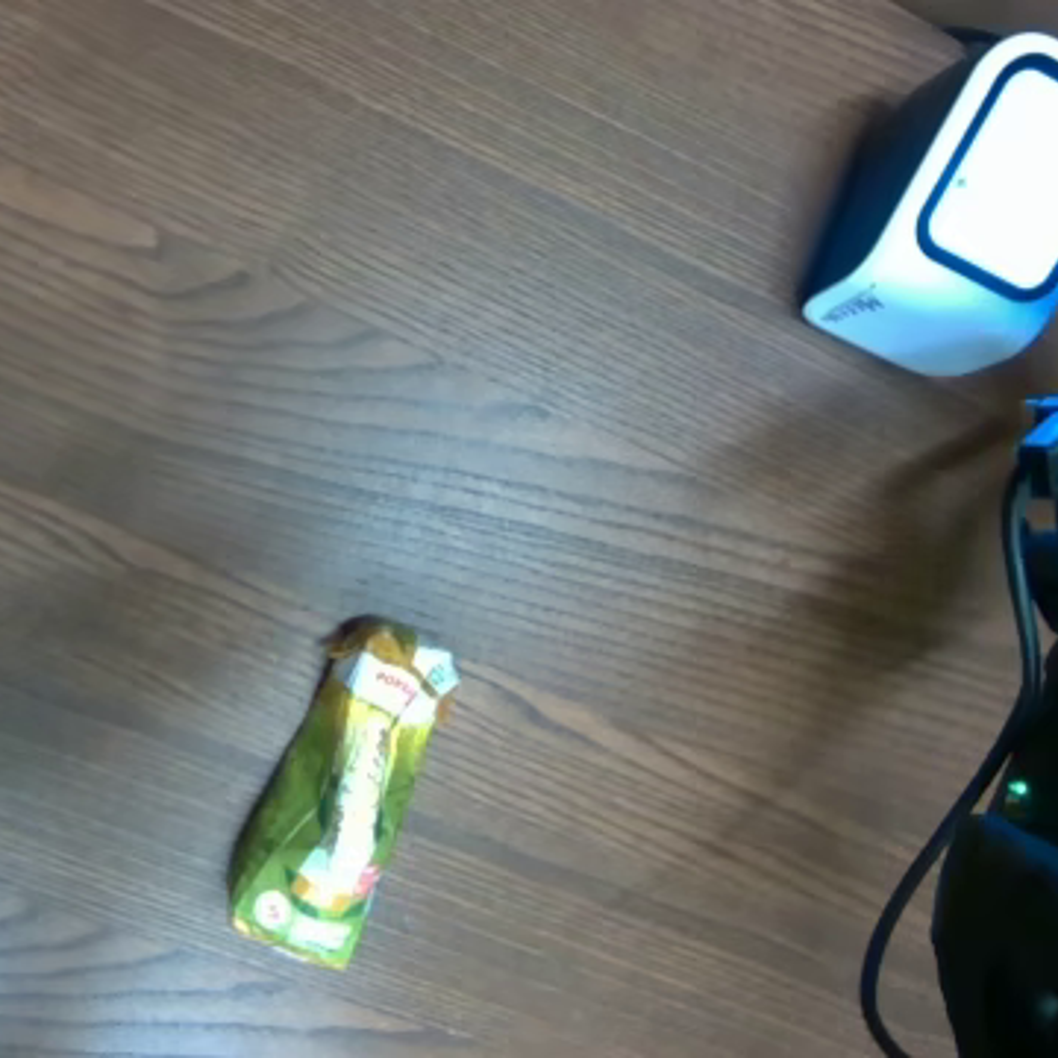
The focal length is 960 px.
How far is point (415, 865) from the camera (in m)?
0.431
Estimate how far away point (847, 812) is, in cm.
47.2
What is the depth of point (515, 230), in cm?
43.1
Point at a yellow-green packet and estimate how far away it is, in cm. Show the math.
Location: (312, 853)
Opposite edges: (277, 945), (402, 628)
Size in the image = √((402 - 277)² + (945 - 628)²) = 341 px
Real size ≈ 13.6 cm
Distance = focal length × real size / size in the image = 960 × 13.6 / 341 = 38.3 cm
